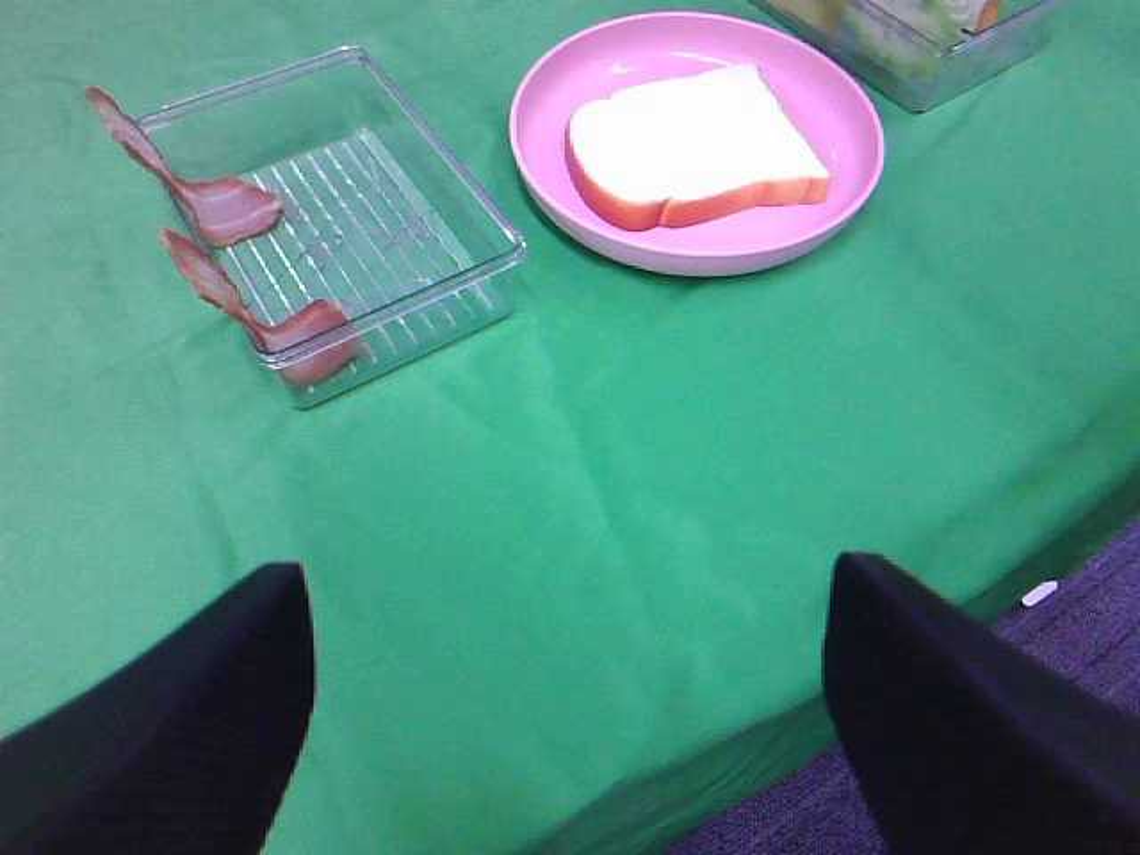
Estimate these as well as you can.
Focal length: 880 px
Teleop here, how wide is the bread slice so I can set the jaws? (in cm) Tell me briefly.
Around 13.2 centimeters across.

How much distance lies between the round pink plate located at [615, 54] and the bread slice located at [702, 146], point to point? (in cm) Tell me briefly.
roughly 10.6 centimeters

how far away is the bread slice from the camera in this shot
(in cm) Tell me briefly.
I'd say 49.3 centimeters.

